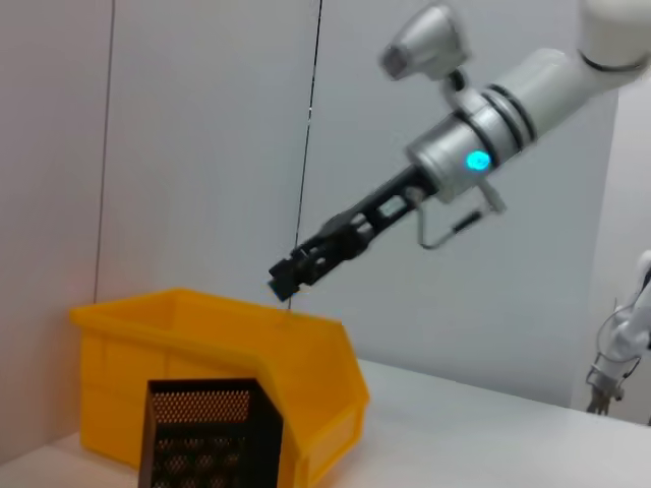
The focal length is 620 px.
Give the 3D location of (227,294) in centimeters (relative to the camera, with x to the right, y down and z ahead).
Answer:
(-11.3, 5.8, 76.4)

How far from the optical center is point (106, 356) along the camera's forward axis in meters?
0.495

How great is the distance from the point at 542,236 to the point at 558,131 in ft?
0.443

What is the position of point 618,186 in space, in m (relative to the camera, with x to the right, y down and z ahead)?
(1.147, -0.232, 2.393)

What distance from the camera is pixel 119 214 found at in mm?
568

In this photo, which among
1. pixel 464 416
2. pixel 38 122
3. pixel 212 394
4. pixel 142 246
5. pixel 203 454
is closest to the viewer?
pixel 203 454

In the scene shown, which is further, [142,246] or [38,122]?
[142,246]

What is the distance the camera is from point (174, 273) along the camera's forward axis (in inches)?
25.95

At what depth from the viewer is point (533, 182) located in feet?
2.659

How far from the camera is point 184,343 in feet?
1.503

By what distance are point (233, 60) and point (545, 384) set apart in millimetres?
566

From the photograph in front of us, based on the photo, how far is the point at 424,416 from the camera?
27.02 inches

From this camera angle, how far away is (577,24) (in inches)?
30.80

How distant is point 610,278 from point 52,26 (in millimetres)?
2367

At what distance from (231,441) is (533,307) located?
0.576 metres

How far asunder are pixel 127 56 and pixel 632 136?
2281mm

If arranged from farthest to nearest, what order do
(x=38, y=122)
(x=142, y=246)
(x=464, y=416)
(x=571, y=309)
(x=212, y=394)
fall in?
(x=571, y=309) → (x=464, y=416) → (x=142, y=246) → (x=38, y=122) → (x=212, y=394)

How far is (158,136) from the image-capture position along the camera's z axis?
0.605m

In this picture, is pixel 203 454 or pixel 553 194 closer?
pixel 203 454

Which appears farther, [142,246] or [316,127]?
[316,127]

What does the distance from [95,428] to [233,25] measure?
45.0 cm

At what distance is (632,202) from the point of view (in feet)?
7.806

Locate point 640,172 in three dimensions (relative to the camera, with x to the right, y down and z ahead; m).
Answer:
(1.215, -0.283, 2.366)
